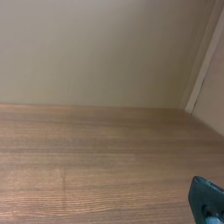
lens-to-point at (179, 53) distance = 0.67 m
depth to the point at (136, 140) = 0.51 m
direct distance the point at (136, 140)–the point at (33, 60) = 0.35 m
